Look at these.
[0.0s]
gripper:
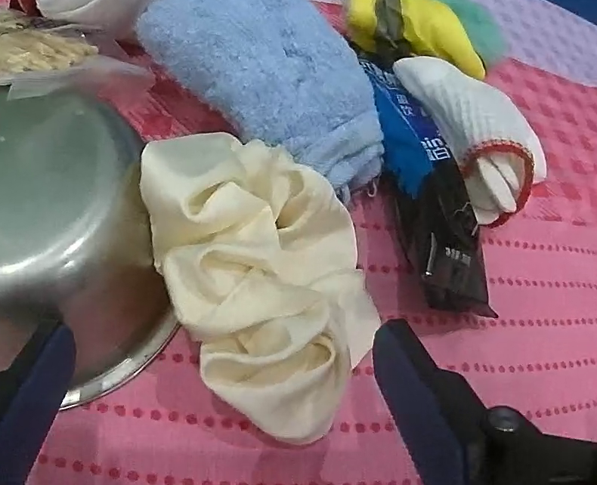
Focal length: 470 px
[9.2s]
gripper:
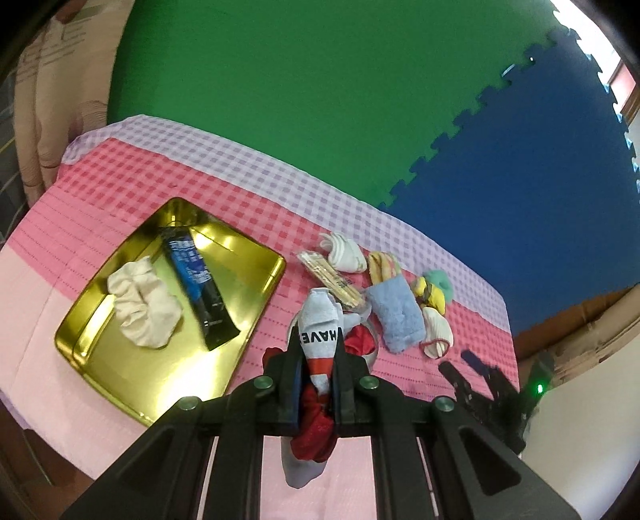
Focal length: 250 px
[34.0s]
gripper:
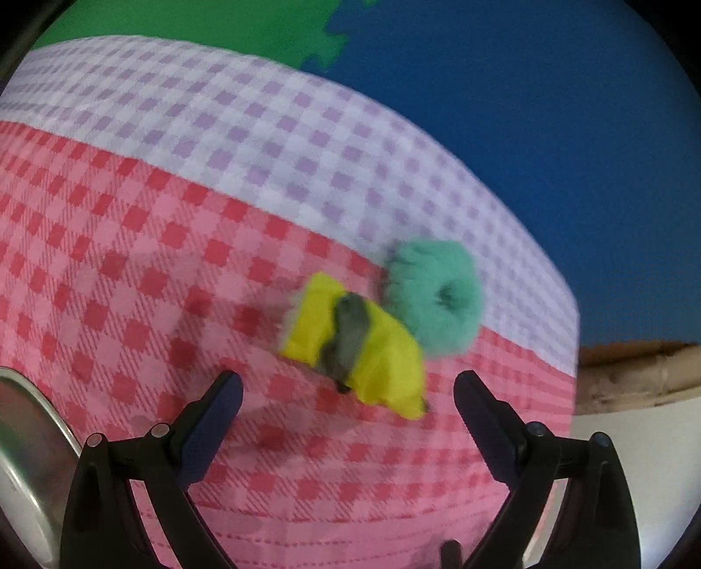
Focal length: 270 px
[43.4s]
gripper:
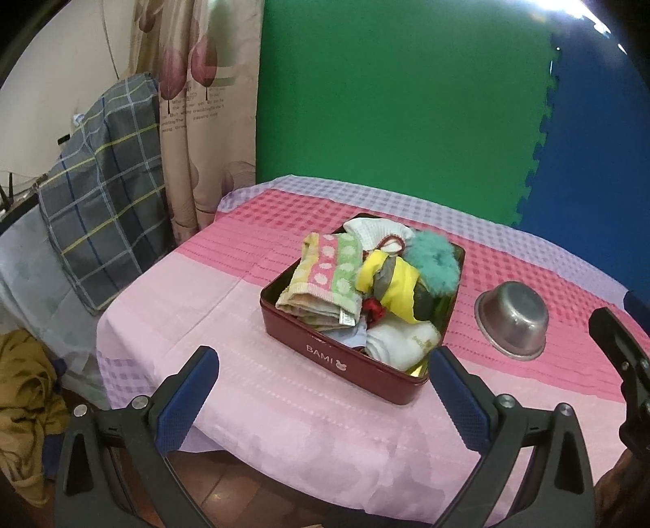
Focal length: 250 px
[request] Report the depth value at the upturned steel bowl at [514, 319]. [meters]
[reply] 0.235
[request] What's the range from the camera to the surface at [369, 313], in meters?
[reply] 0.227
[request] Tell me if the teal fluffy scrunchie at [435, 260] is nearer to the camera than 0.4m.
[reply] yes
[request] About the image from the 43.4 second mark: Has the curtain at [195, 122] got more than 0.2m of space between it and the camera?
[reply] yes
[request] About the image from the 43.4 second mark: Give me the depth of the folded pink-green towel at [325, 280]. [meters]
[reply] 0.225
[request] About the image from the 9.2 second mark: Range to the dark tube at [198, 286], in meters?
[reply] 0.249
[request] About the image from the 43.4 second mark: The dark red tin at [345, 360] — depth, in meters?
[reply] 0.205
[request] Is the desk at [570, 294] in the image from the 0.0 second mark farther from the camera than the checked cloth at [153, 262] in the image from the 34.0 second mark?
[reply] yes
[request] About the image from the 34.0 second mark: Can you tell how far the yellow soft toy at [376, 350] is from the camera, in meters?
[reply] 0.105
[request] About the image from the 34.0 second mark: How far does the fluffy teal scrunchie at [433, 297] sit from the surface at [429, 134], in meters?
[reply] 0.173
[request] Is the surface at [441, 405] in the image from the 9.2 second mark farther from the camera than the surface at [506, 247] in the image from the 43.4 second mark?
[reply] no
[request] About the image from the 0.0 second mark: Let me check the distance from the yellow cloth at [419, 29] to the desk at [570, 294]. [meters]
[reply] 0.160
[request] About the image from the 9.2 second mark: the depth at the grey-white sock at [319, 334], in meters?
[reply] 0.096
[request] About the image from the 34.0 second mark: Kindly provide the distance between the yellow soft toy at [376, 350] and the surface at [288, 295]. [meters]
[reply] 0.060
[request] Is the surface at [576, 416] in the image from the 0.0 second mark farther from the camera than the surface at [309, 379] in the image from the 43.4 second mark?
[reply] no
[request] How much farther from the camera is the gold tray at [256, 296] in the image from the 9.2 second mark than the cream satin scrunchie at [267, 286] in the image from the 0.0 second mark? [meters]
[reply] 0.180
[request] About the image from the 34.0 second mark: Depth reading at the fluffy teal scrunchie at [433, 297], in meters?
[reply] 0.153
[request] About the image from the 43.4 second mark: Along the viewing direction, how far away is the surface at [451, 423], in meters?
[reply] 0.182
